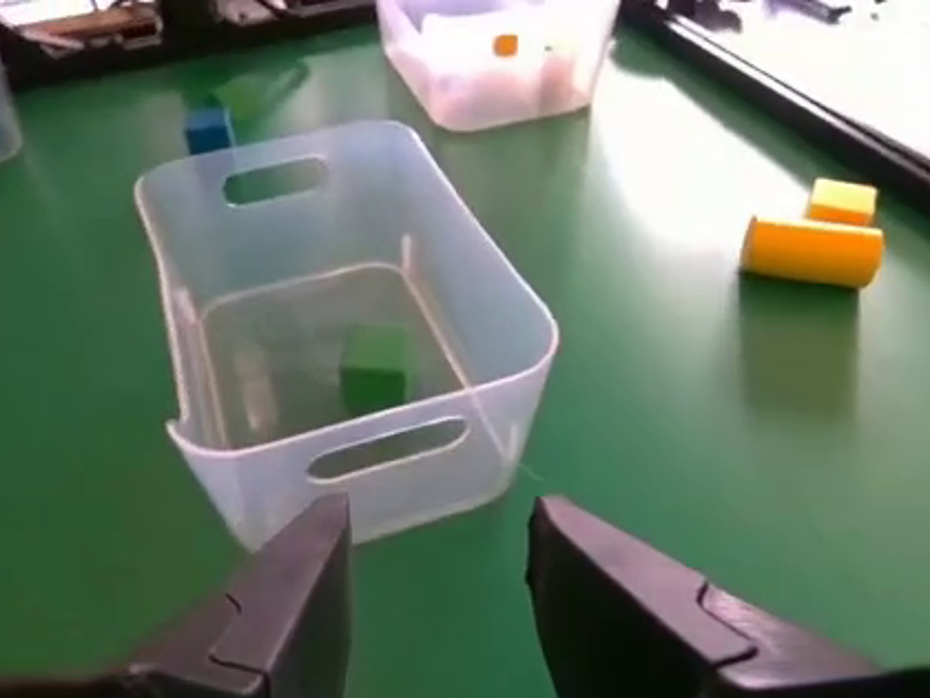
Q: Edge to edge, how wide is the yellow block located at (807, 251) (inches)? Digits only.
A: 1.1
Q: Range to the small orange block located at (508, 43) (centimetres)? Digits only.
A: 47.9
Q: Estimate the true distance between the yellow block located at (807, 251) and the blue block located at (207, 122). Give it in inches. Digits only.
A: 14.8
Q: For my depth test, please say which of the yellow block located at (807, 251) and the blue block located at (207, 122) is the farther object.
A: blue block
